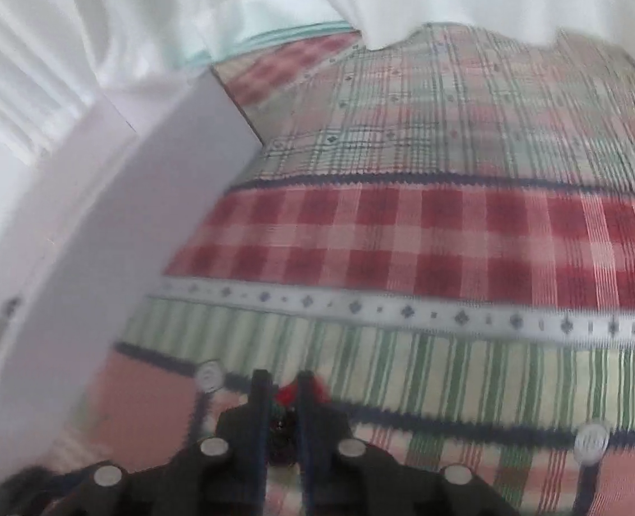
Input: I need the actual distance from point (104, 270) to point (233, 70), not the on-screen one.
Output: 36.2 cm
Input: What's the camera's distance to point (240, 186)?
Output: 30.1 cm
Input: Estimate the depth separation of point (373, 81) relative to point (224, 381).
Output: 10.3 cm
